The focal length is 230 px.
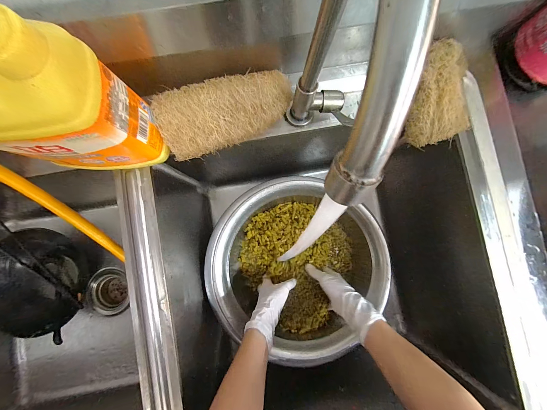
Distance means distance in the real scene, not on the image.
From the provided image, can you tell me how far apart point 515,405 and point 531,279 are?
174mm

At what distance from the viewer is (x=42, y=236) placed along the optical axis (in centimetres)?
52.7

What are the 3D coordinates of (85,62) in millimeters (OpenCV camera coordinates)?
(-129, -99, 158)

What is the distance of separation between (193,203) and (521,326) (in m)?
0.57

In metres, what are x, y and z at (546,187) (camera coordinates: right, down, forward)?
(0.511, -0.033, 0.430)

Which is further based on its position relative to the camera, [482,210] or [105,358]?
[105,358]

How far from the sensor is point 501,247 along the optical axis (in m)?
0.32

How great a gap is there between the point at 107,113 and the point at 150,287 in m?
0.22

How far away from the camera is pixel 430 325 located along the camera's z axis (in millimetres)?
483

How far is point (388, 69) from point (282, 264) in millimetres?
485

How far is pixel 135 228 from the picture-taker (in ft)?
1.03

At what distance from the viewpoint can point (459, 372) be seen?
1.323 ft

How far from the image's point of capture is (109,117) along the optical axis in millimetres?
187

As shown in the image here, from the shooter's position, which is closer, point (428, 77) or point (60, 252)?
point (428, 77)

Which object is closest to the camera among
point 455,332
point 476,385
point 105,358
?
point 476,385

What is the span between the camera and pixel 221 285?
1.534 feet

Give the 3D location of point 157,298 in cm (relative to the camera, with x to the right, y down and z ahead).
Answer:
(-15.5, 12.5, 30.8)

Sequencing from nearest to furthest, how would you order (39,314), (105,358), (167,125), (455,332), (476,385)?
(167,125)
(476,385)
(455,332)
(39,314)
(105,358)

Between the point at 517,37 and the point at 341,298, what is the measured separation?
500 millimetres

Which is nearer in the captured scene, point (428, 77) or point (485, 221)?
point (428, 77)

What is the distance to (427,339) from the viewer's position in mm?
489

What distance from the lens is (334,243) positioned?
0.56 m

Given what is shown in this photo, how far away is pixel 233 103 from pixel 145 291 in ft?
0.88
